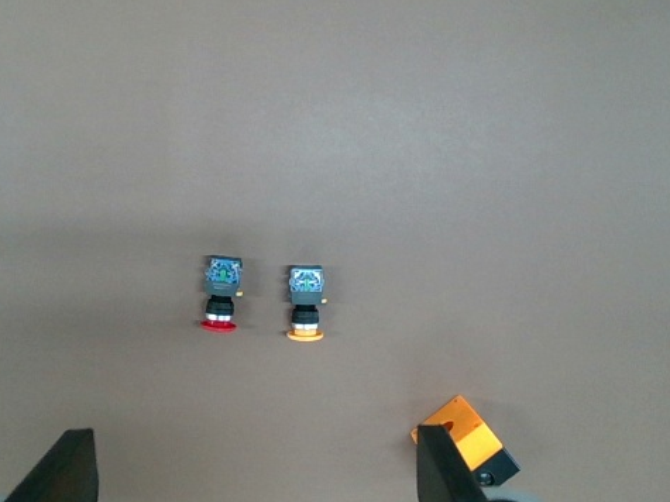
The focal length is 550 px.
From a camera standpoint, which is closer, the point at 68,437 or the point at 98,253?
the point at 68,437

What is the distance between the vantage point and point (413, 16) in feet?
1.864

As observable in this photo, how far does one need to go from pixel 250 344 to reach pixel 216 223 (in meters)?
0.137

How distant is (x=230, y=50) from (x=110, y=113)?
141mm

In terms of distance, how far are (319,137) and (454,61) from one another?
0.535 feet

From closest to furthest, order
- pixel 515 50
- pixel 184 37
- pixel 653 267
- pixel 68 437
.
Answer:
1. pixel 68 437
2. pixel 184 37
3. pixel 515 50
4. pixel 653 267

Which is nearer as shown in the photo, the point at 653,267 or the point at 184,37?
the point at 184,37

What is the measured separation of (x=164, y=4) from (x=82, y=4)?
0.083m

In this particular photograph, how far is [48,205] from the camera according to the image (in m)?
0.552

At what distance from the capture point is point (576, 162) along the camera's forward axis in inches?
23.88

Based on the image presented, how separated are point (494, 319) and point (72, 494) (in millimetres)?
544

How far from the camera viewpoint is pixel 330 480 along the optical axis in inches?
24.62

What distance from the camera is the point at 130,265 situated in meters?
0.569

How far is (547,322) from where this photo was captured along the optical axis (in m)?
0.627

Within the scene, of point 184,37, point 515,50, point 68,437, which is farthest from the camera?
point 515,50

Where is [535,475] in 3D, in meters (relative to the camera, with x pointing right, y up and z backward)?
(0.229, -0.259, -0.650)

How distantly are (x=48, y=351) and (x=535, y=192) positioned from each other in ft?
1.823

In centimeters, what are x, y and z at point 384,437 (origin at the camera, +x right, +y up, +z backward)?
(5.5, -21.0, -62.5)

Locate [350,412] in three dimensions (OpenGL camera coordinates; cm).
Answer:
(1.6, -18.0, -61.7)

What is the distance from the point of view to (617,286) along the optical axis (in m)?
0.630

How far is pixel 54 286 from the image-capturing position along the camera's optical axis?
56.3cm

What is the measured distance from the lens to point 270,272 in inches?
23.10

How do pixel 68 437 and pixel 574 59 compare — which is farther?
pixel 574 59
